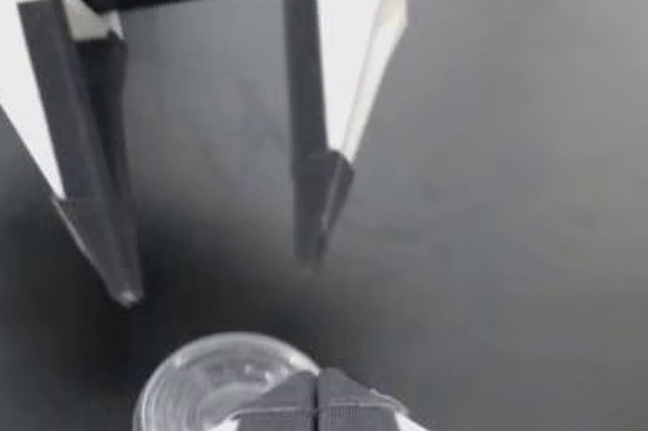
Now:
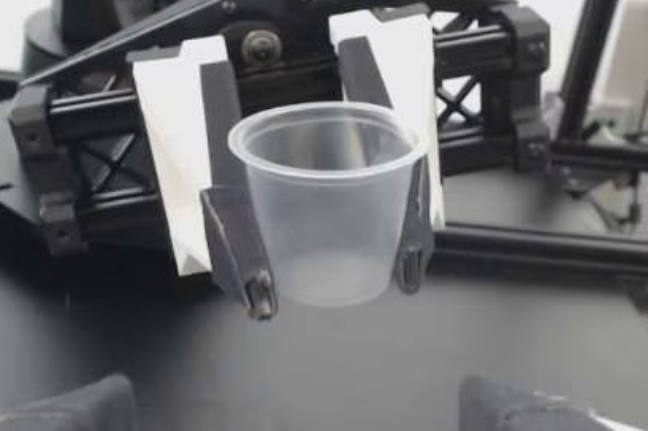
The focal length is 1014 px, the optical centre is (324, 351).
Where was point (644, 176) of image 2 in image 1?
out of view
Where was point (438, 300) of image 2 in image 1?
out of view
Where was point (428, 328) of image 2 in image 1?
out of view
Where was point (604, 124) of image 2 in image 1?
out of view
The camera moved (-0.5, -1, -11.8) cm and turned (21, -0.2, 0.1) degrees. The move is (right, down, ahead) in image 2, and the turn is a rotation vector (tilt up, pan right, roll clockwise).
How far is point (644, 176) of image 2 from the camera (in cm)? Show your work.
In image 1: out of view, so can't triangulate
Depth ≈ 59.7 cm
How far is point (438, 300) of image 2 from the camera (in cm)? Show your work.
In image 1: out of view, so can't triangulate
Depth ≈ 45.3 cm
